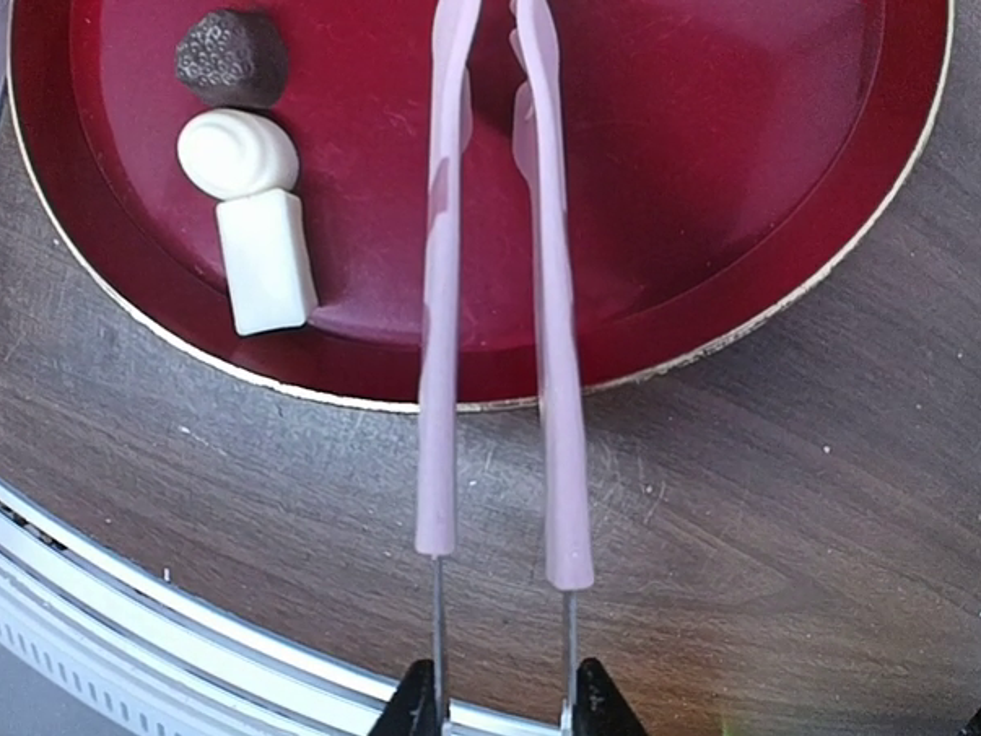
If the gripper needs to retreat from the dark brown chocolate at (231, 57), does it go left or right from the camera's viewpoint?
A) left
B) right
B
Would panning the wrist camera slightly left bring the red plate at (744, 134) nearer the image centre?
A) yes
B) no
B
